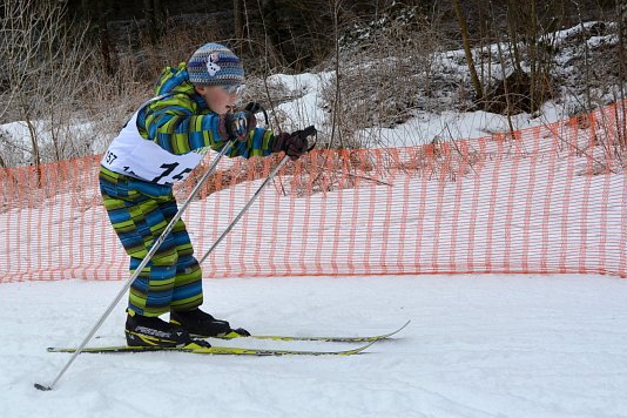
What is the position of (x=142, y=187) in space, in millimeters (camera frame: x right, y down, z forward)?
(-856, -109, 3227)

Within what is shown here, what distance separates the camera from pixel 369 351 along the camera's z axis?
10.3 ft

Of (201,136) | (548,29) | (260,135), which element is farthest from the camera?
(548,29)

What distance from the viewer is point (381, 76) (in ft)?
33.9

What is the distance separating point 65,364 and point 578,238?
3.92 meters

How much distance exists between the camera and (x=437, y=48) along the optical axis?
35.8 feet

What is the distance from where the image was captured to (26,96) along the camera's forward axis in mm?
11131

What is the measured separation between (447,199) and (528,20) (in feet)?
14.7

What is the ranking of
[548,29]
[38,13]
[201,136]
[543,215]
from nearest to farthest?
[201,136] < [543,215] < [548,29] < [38,13]

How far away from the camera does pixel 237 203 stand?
7253 millimetres

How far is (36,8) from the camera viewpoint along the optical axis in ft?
36.9

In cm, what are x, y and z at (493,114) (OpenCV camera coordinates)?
(272, -143, 987)

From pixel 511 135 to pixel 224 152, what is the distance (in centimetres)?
517

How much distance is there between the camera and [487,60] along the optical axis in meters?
10.8

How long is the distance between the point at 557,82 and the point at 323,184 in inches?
200

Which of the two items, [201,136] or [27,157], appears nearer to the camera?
[201,136]

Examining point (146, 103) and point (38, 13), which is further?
point (38, 13)

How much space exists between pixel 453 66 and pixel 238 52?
16.2ft

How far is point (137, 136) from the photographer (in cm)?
311

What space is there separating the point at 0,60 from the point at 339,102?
251 inches

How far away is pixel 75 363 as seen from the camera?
314 cm

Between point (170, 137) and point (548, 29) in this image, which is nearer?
point (170, 137)

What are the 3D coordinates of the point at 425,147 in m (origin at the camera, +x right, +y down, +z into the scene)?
(1.23, -0.68, 7.18)
